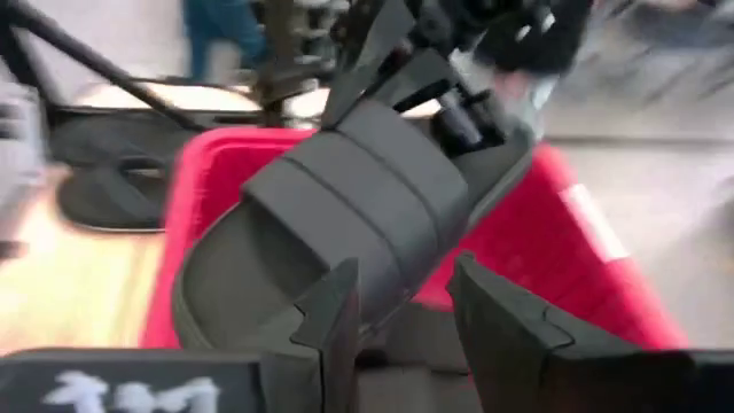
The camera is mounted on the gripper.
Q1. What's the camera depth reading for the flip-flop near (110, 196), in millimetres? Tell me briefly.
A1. 545 millimetres.

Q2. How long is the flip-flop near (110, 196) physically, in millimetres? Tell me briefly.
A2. I make the flip-flop near (110, 196) about 164 millimetres.

